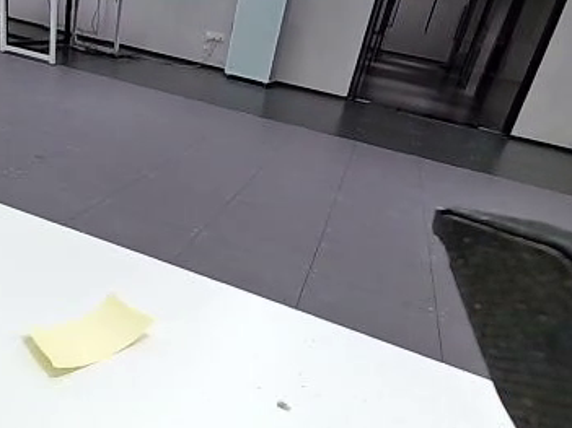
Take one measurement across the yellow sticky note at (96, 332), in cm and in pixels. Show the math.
Real span ≈ 9.0 cm
Edges: (45, 356), (141, 311)
Span in pixels = √((141 − 45)² + (356 − 311)²) = 106 px
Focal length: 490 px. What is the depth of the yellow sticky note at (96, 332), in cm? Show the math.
Distance from the camera = focal length × real span / span in pixels = 490 × 9.0 / 106 = 41.6 cm
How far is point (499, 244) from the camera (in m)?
0.079
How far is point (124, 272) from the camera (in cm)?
50.3
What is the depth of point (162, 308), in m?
0.459
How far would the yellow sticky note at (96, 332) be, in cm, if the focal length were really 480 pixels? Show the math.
Distance from the camera = focal length × real span / span in pixels = 480 × 9.0 / 106 = 40.8 cm
